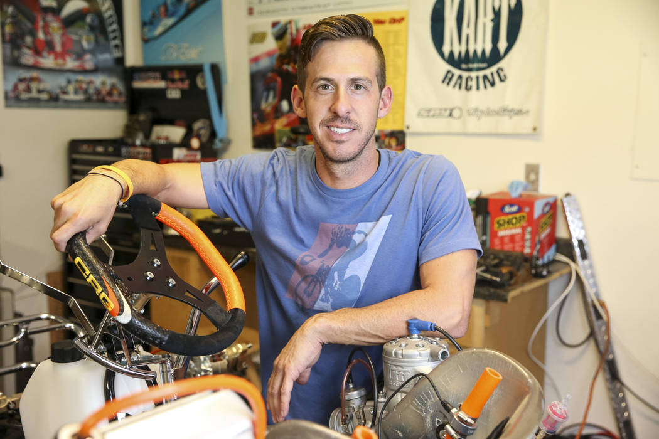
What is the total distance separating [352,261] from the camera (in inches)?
53.1

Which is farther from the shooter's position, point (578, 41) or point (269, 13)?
point (269, 13)

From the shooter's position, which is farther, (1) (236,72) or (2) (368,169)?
(1) (236,72)

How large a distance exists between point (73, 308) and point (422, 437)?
62 cm

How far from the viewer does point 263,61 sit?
10.2ft

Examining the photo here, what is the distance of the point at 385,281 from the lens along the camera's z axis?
4.39 ft

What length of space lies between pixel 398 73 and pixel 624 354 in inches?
58.6

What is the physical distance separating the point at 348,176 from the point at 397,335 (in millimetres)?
440

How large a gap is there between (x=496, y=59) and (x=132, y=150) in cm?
187

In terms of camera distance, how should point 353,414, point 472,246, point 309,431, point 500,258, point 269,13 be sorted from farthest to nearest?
point 269,13 > point 500,258 > point 472,246 > point 353,414 > point 309,431

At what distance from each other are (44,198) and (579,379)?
282cm

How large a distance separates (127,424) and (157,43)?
336cm

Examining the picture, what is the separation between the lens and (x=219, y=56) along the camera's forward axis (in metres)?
3.28

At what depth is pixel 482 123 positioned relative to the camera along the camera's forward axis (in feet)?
7.97

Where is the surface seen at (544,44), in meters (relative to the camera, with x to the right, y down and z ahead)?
(0.83, -0.68, 2.25)

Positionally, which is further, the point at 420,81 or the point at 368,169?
the point at 420,81

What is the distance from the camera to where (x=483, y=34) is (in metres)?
2.36

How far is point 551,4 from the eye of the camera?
7.35 feet

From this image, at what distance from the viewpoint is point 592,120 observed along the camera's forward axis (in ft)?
7.24

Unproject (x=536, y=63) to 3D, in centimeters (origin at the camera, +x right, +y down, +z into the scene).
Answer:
(81, -61, 228)

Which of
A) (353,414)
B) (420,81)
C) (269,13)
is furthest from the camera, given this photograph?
(269,13)

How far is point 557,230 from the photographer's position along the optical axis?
7.72 feet

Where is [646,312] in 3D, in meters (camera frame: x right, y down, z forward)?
(1.19, 0.35, 2.18)
